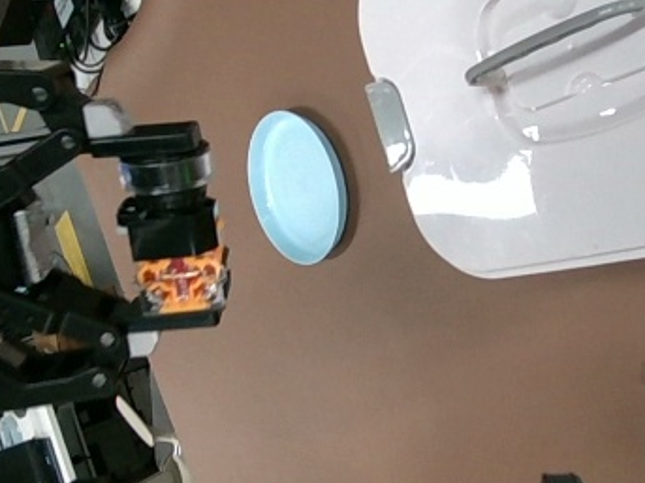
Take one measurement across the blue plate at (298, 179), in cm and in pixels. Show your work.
Physical span ≈ 18.5 cm
Opposite edges: (276, 111), (319, 261)
Span in the image = sqrt((319 - 276)^2 + (261 - 111)^2) = 156 px
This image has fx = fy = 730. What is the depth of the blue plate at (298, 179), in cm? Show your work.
Distance = focal length * physical span / span in the image = 730 * 18.5 / 156 = 86.6 cm
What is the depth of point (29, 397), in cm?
30.4
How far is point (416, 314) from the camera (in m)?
0.776
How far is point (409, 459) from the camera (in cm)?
84.5
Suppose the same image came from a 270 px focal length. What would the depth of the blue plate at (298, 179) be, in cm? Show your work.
Distance = focal length * physical span / span in the image = 270 * 18.5 / 156 = 32.0 cm
